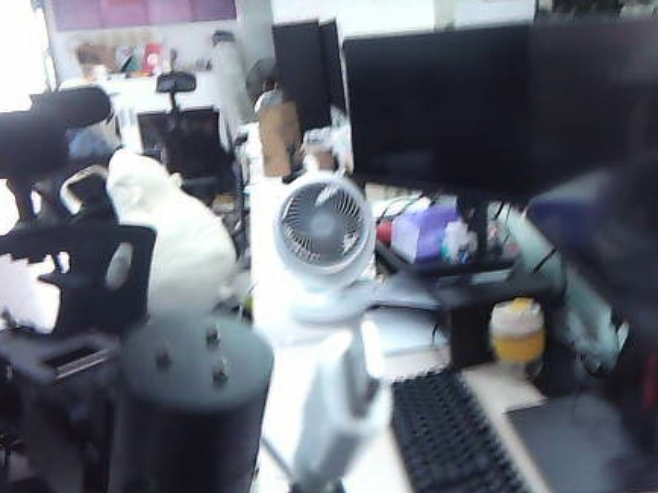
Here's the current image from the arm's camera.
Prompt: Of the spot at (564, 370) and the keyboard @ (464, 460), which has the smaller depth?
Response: the keyboard @ (464, 460)

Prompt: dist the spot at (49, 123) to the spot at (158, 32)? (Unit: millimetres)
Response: 3993 millimetres

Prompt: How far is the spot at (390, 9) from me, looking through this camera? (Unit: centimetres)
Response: 492.5 centimetres

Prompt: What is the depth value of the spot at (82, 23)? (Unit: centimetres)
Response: 522.4 centimetres

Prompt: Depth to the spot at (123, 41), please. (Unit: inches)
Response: 205.7 inches

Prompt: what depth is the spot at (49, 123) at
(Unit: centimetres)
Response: 149.4 centimetres

